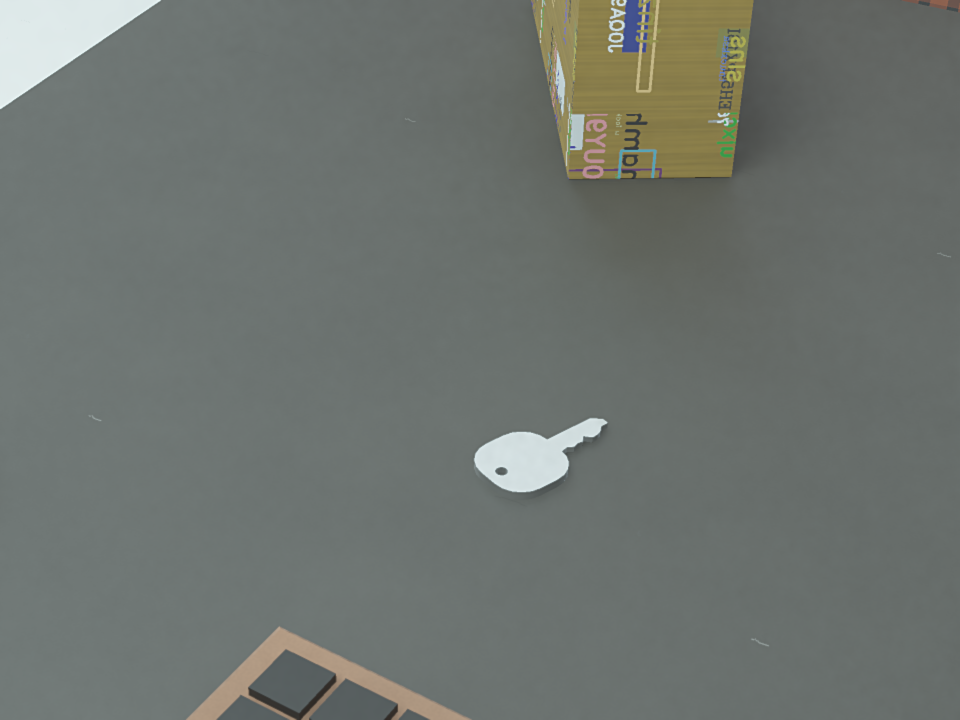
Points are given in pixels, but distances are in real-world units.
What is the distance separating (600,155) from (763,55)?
0.450 feet

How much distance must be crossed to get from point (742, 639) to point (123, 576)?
17.6 cm

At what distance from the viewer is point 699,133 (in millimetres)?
678

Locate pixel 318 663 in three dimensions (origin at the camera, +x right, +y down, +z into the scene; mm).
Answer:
(-42, 79, 457)

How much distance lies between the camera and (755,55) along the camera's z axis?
0.78 meters

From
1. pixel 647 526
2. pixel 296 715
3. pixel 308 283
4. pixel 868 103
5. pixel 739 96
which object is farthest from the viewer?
pixel 868 103

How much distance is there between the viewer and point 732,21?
0.65 meters

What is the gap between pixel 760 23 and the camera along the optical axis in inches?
31.66

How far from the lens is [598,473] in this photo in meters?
0.54

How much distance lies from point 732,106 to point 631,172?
0.153 ft

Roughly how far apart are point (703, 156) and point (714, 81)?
0.03 metres

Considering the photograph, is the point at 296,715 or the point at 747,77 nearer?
the point at 296,715

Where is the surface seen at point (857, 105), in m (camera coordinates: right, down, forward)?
(0.160, -0.108, 0.742)

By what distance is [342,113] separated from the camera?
2.381ft

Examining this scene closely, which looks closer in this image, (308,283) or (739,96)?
(308,283)

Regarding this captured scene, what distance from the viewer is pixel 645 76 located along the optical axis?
0.66 m

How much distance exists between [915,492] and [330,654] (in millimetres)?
194

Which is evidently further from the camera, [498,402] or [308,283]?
[308,283]

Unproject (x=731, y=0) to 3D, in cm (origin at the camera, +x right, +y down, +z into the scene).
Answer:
(9.2, -13.2, 64.5)

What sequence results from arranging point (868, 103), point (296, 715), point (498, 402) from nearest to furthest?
point (296, 715)
point (498, 402)
point (868, 103)

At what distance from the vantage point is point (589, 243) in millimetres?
650

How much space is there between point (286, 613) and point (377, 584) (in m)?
0.03

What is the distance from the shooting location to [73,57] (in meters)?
2.14
